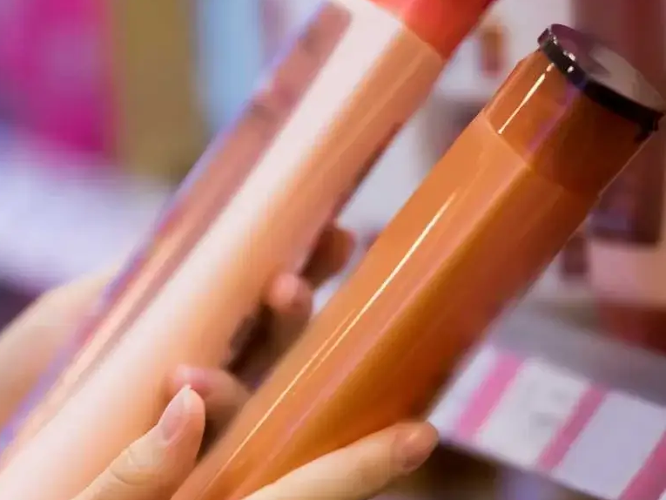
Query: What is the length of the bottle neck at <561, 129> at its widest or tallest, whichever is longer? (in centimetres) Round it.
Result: 4cm.
